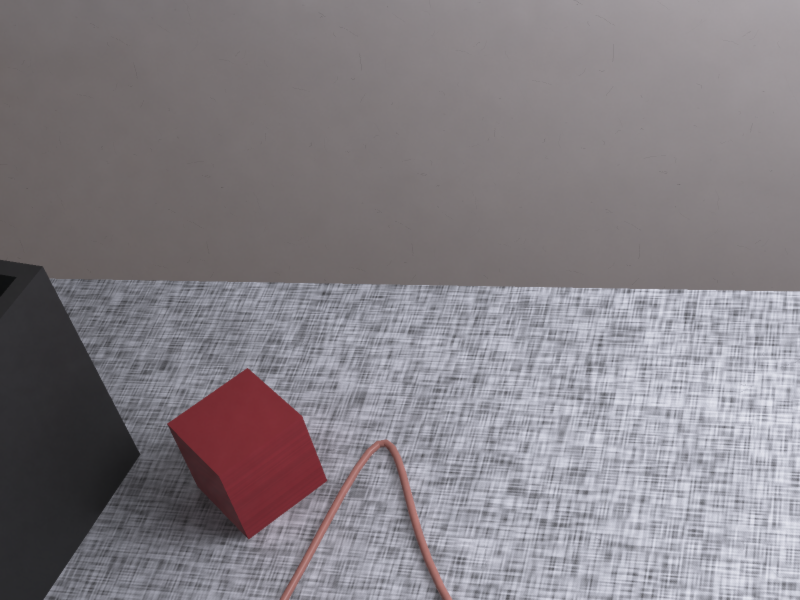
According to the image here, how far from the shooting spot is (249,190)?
97.6 centimetres

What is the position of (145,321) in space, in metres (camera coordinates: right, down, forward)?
(-0.131, 0.011, 0.726)

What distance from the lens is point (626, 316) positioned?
0.656m

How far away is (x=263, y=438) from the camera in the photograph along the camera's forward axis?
1.930 feet

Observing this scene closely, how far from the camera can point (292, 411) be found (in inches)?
23.47

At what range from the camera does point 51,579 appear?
610 mm

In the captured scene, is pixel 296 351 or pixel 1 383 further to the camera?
pixel 296 351

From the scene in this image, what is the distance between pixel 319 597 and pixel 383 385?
117mm

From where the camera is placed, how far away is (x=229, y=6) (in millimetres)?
868

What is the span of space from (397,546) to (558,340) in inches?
5.13

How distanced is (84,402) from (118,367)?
0.299 feet

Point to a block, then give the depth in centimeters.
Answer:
(248, 452), 58.4 centimeters

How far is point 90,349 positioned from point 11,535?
0.155m

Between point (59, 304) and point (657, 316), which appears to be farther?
point (657, 316)

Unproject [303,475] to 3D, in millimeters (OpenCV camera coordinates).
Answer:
(-42, 76, 610)

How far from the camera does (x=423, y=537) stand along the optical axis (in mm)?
584

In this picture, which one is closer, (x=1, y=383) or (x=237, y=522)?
(x=1, y=383)

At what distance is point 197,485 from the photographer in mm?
634
